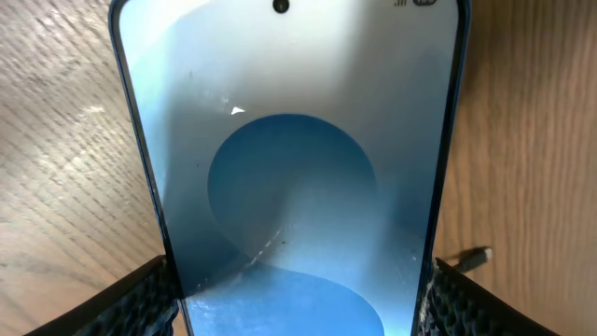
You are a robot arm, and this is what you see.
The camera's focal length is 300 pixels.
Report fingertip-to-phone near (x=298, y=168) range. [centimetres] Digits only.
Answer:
4.1
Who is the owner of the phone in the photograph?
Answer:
The photograph does not show who owns the phone.
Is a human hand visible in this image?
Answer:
No, none is visible.
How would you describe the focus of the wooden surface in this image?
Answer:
The wooden surface appears somewhat soft and blurred.
